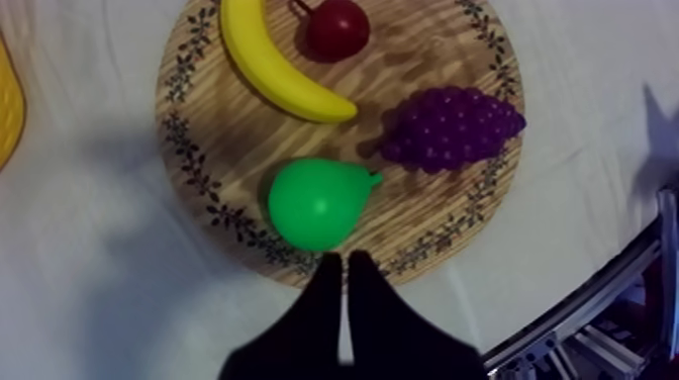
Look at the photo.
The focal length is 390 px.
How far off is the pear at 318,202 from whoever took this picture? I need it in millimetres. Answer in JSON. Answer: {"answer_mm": 280}
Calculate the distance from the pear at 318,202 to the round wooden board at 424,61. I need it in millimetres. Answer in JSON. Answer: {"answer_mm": 169}
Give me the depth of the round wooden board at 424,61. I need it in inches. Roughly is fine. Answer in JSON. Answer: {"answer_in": 13}
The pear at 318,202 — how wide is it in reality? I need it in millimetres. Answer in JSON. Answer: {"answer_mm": 70}
